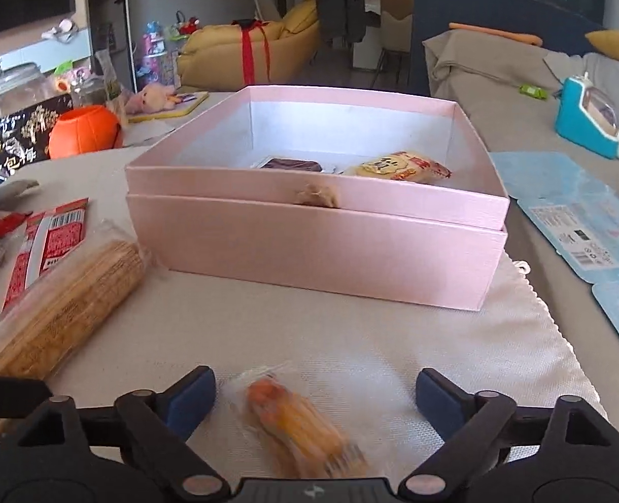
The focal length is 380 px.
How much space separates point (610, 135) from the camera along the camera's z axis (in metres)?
0.635

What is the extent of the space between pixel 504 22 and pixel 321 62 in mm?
2681

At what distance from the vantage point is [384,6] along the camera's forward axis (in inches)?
97.33

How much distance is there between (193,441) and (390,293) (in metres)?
0.117

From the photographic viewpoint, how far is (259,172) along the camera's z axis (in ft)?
0.554

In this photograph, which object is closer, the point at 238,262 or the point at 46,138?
the point at 238,262

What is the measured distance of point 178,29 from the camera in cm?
309.3

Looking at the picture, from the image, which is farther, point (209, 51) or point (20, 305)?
point (209, 51)

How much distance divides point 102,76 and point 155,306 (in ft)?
2.450

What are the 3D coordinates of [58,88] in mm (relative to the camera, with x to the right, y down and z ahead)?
(-523, -354, 610)

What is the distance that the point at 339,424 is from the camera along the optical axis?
0.136 metres

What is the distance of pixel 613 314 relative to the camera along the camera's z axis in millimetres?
287

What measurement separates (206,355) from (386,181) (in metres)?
0.111

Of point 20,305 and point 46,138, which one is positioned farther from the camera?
point 46,138

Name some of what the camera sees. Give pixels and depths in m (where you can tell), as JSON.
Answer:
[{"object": "pink box", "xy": [309, 246], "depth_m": 0.183}, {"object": "small orange wrapped snack", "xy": [304, 429], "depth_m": 0.122}, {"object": "dark snack", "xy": [291, 165]}, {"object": "yellow packet", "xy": [398, 165], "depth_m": 0.285}]

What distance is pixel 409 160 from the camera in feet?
0.974

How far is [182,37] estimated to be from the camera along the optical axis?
3072 mm

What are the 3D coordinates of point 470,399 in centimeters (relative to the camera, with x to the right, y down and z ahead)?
(4.4, 4.0, 9.1)
